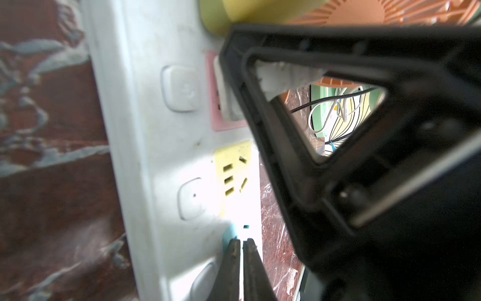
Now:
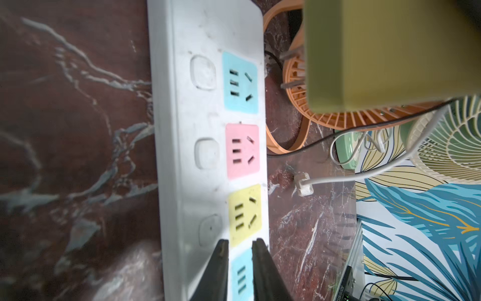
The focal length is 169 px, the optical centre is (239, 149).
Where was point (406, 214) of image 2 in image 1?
hidden
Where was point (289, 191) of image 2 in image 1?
hidden
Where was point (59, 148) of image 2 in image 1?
out of view
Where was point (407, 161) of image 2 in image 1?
hidden
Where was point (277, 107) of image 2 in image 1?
hidden
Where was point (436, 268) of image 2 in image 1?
hidden
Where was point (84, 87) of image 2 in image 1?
out of view
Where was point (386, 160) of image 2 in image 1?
[350, 130]
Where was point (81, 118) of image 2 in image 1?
out of view
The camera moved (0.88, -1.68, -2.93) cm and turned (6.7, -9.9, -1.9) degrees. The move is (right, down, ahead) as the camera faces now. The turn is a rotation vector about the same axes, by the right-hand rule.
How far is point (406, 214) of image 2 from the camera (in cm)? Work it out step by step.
In image 1: hidden, so can't triangulate
Estimated depth ≈ 53.0 cm
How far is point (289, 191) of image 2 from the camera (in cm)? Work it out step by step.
In image 1: hidden, so can't triangulate
Estimated depth ≈ 23.0 cm
